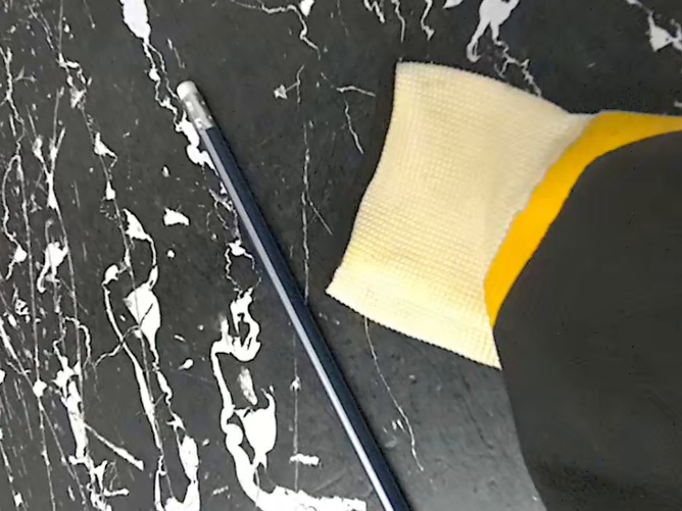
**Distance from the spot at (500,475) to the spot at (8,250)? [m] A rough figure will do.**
0.21 m

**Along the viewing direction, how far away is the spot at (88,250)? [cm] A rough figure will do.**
27 cm

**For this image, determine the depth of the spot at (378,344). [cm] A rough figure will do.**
23 cm

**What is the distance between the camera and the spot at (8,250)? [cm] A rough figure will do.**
29 cm

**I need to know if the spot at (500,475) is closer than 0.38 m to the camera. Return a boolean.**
true

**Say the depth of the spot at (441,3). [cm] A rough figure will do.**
22 cm

